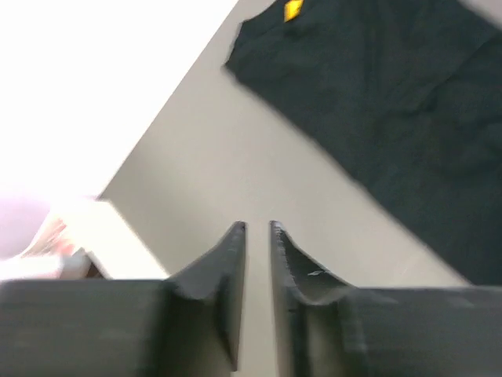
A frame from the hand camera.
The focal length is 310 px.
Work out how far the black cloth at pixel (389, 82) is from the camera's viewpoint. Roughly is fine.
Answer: Depth: 362 mm.
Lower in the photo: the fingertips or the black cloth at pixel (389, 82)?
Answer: In the photo, the fingertips appear lower than the black cloth at pixel (389, 82).
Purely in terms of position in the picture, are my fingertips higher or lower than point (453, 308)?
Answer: The fingertips are higher in the picture.
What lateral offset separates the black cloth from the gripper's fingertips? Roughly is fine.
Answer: It comes to 156 mm to the right.
